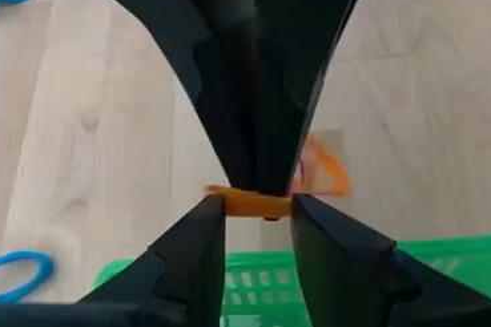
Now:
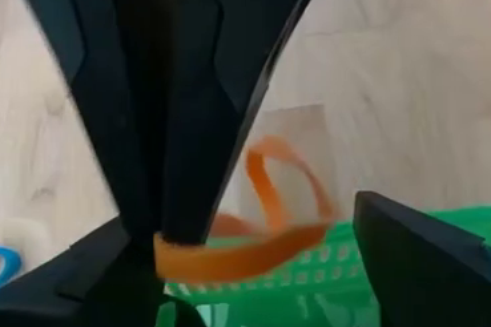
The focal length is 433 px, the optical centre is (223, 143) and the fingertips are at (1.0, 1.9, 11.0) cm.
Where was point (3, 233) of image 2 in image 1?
[38, 239]
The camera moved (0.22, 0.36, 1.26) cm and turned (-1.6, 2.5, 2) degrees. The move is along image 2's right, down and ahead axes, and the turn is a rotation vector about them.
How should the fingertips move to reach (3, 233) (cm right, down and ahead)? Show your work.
Match in image 1: (38, 239)
Lens distortion: small
With the camera's turn undone = (38, 239) rotated by (1.6, -2.5, -2) degrees = (20, 235)
Disparity in x = 20 - 3 = 17 px
Pixels from centre = 20 - 223 = -203 px
Depth = (focal length * move right - pixels from centre * move ahead) / disparity = (433 * 0.22 - (-203) * 1.26) / 17 = (95.26 - (-255.78)) / 17 = 351.04 / 17 = 20.6 cm
Right of the camera = (x - centre x) * depth / focal length = (3 - 223) * 20.6 / 433 = -10.5 cm
Down from the camera = (y - centre y) * depth / focal length = (233 - 143) * 20.6 / 433 = 4.3 cm
Offset = (right, down, depth) - fingertips = (-10.5, 4.3, 20.6) - (1.0, 1.9, 11.0) = (-11.5, 2.4, 9.6) cm
Between the fingers? no
